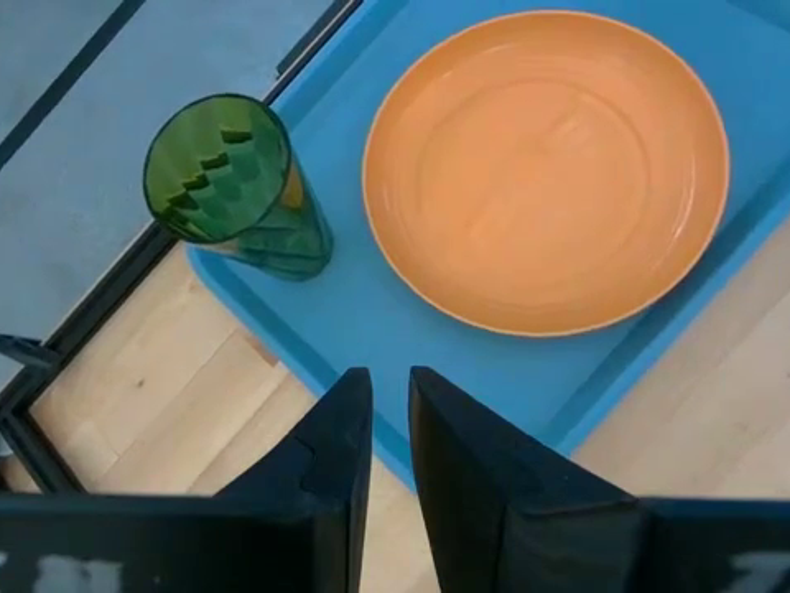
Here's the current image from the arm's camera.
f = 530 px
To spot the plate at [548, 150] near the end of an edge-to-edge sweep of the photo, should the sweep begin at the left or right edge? Left.
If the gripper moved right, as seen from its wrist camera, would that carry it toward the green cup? No.
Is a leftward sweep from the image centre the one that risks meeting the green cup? Yes.
